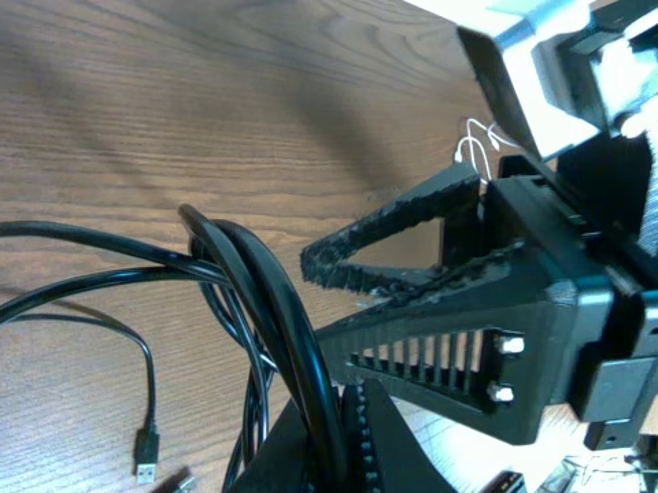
Question: Tell me: the surface at (298,392) or the surface at (396,327), which is nearer the camera?
1) the surface at (298,392)
2) the surface at (396,327)
Answer: 1

Question: how far is the surface at (538,284) from the surface at (396,327) in real life
1) 3.9 centimetres
2) 8.4 centimetres
Answer: 1

Question: Find the distance between the surface at (624,358) and the camera.
1) 16.5 centimetres
2) 11.2 centimetres
Answer: 2

Question: The surface at (405,390) is how far from the camera?
1) 7.3 centimetres
2) 2.0 centimetres
3) 3.8 centimetres
4) 14.1 centimetres
Answer: 4

Question: quick check: the surface at (278,286) or the surface at (538,284) closer to cam?
1) the surface at (538,284)
2) the surface at (278,286)
Answer: 2

